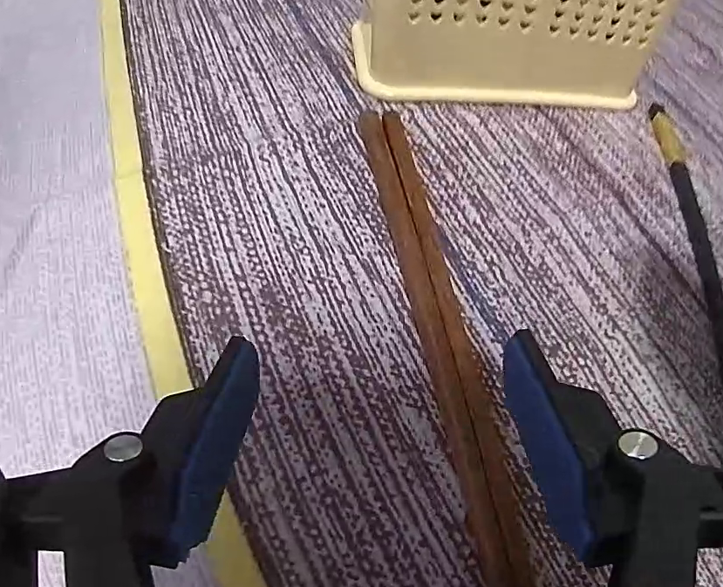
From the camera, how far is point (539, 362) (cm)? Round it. 10
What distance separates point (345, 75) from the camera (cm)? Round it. 21
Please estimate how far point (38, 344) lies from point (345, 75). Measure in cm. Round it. 15
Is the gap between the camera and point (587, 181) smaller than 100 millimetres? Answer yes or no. no
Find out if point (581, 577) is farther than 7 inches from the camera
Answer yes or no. no
